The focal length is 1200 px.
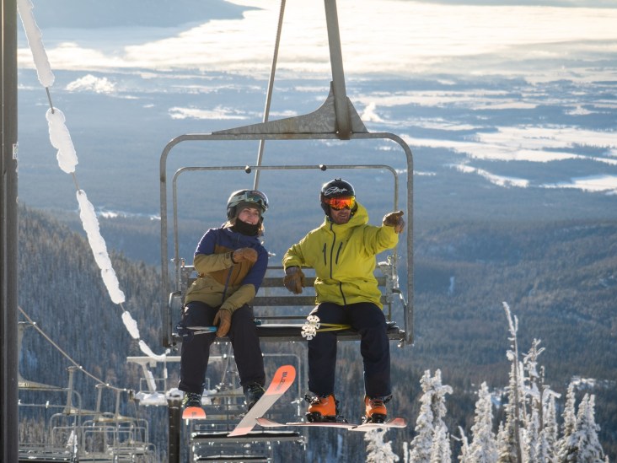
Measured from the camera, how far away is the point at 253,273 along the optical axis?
8663 millimetres

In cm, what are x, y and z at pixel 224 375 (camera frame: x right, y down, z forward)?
(-87, 150, 1254)

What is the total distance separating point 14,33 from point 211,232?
3.00 m

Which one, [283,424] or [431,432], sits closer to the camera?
[283,424]

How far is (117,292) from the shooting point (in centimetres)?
1250

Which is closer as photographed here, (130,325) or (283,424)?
(283,424)

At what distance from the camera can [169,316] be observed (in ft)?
27.9

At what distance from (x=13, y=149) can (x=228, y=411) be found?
5.59 m

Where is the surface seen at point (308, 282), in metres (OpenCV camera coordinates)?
(0.00, 0.40, 9.48)

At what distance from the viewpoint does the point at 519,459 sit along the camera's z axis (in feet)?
199

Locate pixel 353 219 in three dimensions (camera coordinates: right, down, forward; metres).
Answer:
(0.33, -0.09, 8.74)

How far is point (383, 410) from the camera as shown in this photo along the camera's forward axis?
8.34 meters

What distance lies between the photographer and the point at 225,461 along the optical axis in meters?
11.8

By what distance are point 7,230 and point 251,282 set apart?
298 cm

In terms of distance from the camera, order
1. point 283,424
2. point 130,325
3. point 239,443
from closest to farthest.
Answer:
point 283,424, point 239,443, point 130,325

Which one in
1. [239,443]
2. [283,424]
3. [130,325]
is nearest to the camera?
[283,424]

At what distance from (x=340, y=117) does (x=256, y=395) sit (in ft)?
6.50

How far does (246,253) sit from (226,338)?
0.62m

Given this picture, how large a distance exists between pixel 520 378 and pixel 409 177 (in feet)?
241

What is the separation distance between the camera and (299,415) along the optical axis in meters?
9.08

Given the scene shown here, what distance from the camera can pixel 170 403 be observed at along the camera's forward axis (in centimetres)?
778

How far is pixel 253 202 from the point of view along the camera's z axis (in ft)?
28.5

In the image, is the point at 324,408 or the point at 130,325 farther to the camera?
the point at 130,325
